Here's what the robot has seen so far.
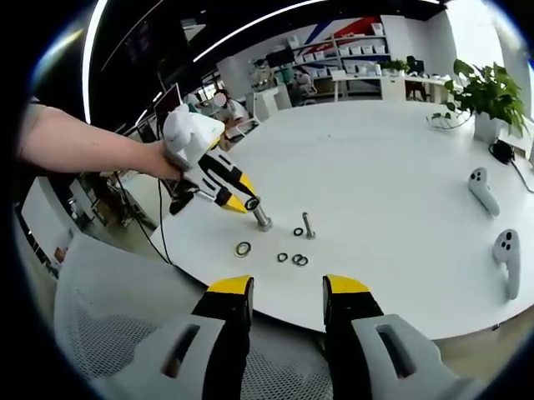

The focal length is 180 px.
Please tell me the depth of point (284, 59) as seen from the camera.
Approx. 321.9 cm.
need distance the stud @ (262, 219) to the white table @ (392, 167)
Approx. 34.1 cm.
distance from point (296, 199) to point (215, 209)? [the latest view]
Approx. 23.6 cm.
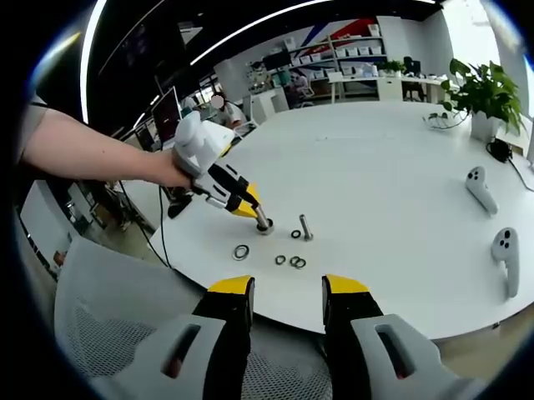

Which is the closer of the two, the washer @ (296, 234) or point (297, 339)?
Point (297, 339).
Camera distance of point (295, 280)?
Approx. 26.2 cm.
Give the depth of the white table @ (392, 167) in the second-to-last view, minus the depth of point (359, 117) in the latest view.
-33.5 cm.
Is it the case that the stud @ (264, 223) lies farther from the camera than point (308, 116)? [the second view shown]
No.
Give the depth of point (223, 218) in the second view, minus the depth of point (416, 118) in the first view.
-11.1 cm.
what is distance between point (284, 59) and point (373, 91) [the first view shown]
Approx. 267.4 cm.
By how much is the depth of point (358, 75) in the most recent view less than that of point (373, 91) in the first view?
149.5 cm.
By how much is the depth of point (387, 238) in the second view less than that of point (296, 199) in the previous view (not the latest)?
14.4 cm.
